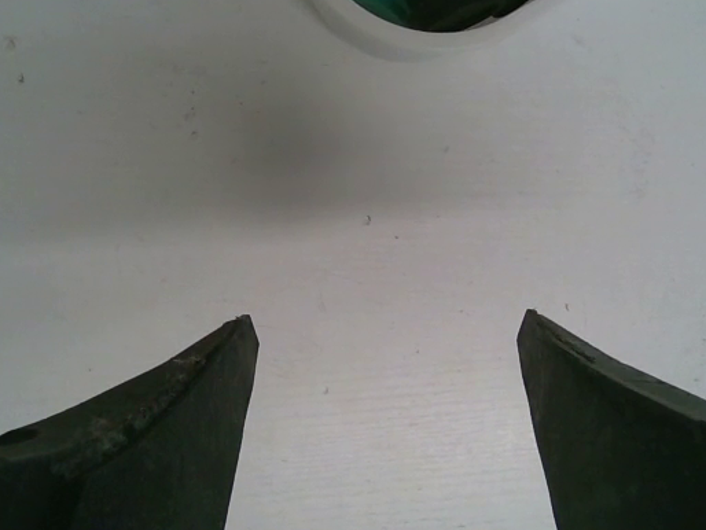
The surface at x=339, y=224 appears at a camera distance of 23 centimetres.
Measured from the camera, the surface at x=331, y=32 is 22 centimetres away.
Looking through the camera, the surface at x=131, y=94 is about 22 centimetres away.
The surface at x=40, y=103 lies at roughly 21 centimetres from the camera.
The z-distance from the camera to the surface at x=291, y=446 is 24 centimetres.
